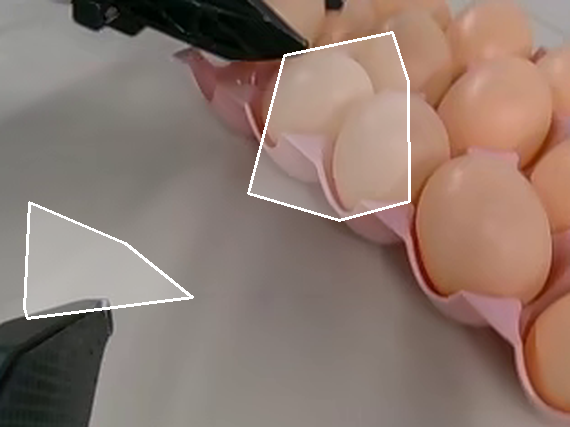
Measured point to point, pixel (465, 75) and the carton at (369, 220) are 68 millimeters apart.
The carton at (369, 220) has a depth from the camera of 240 millimeters.
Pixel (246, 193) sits 297 millimeters from the camera.
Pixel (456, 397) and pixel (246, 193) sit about 122 millimeters from each other.
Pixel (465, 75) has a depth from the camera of 261 millimeters.
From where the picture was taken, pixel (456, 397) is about 223 millimeters away.
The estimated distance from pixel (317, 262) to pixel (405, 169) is 54 millimeters.
